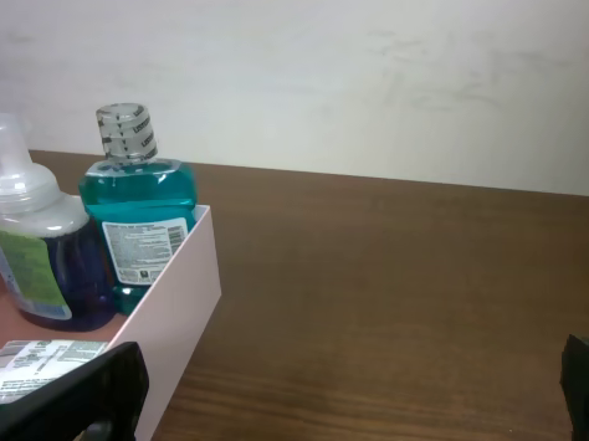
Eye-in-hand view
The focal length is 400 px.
hmm, the box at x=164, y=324... left of my hand or right?
To line up with the box, the gripper must shift left.
How far from the tips of my gripper is the teal bottle?
The gap between the jaw tips and the teal bottle is about 23.7 centimeters.
What's the depth to the box?
The photo places the box at a depth of 25.7 centimeters.
